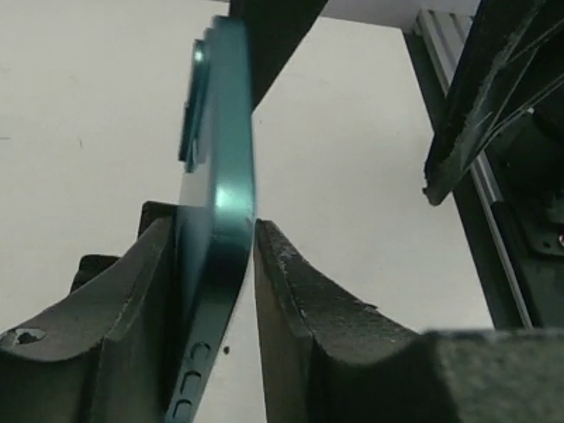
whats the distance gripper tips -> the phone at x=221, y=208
5.3 centimetres.
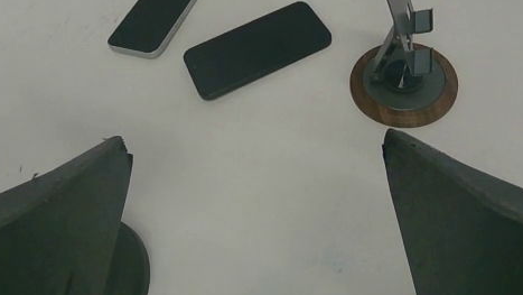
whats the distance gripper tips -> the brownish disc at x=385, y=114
25.1 centimetres.
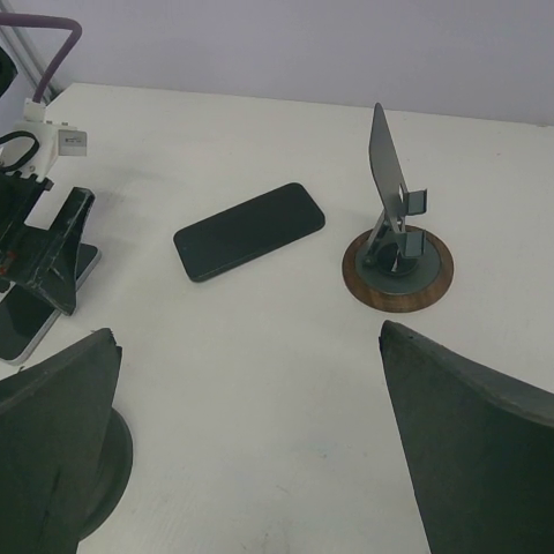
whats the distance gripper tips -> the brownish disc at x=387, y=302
24.9 centimetres.
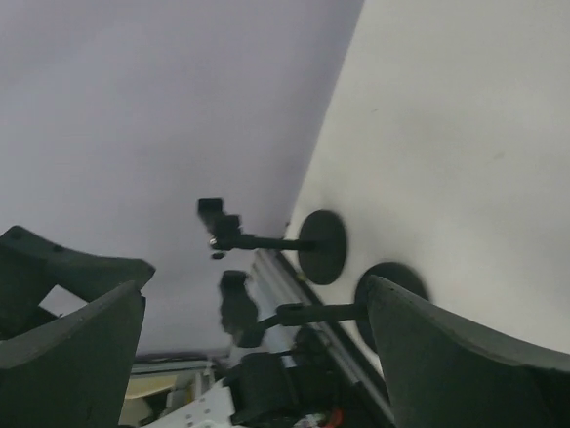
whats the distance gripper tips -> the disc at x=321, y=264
41.4 centimetres.
